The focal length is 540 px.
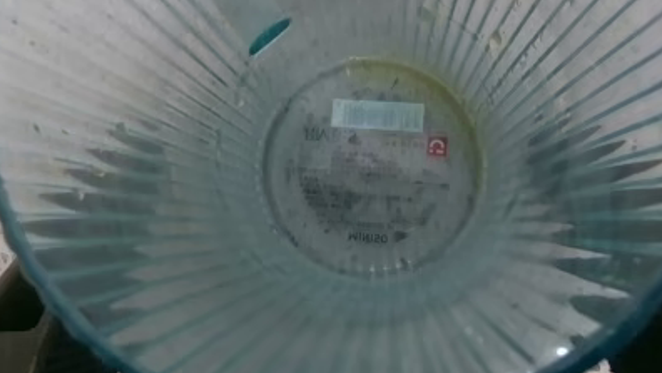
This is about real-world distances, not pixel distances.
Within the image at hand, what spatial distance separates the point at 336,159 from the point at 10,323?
9.8cm

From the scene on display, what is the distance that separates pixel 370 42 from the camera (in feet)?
0.513

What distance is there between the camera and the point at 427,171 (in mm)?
157

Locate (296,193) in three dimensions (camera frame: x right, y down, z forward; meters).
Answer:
(-0.010, 0.002, 0.159)

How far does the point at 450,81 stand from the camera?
0.509 ft

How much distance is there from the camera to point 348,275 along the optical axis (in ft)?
0.505

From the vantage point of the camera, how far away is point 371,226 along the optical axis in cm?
15.7

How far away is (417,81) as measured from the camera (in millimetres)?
159

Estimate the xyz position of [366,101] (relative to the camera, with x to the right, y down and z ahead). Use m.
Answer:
(0.010, -0.025, 0.160)

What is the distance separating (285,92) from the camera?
15.9 centimetres

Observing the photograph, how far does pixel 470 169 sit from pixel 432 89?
0.085 ft

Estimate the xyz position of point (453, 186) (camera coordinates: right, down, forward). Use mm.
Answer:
(35, 0, 155)

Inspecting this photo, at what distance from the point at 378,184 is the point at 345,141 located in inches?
0.63

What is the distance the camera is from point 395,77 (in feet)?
0.524

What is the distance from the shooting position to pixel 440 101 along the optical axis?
158mm
